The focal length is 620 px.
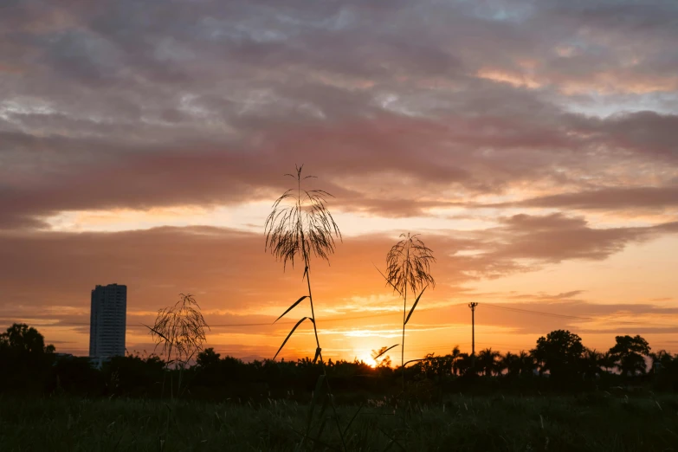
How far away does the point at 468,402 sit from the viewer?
13344 millimetres

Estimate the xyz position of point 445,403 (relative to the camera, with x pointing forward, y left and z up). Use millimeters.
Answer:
(12516, -2143, -3563)

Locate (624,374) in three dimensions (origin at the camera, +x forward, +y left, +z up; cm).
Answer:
(5922, -2720, -1414)

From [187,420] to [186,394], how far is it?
42.0ft

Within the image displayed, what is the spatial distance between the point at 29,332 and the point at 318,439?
29.7 m

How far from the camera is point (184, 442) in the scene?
6.39 metres

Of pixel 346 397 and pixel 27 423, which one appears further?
pixel 346 397

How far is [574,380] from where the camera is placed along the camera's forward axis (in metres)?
40.9

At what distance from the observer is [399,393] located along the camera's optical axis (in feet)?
20.2

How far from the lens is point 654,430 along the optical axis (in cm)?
853

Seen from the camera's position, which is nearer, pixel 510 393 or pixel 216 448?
pixel 216 448

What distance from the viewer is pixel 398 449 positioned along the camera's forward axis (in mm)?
6484

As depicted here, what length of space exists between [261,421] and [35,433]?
2.85 metres

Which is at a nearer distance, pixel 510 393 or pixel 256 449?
pixel 256 449

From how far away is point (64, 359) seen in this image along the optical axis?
28.3 meters

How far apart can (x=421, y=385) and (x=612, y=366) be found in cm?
7661

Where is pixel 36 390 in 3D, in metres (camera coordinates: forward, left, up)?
(22.73, 11.04, -6.03)

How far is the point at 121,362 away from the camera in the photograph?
29016mm

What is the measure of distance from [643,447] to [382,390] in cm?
2320

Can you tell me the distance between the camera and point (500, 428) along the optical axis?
8117 millimetres

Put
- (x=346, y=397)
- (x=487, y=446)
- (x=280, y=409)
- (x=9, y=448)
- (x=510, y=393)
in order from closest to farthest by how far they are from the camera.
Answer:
(x=9, y=448) → (x=487, y=446) → (x=280, y=409) → (x=346, y=397) → (x=510, y=393)

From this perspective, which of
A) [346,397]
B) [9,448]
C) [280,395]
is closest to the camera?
[9,448]

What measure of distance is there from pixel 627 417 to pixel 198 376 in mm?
23407
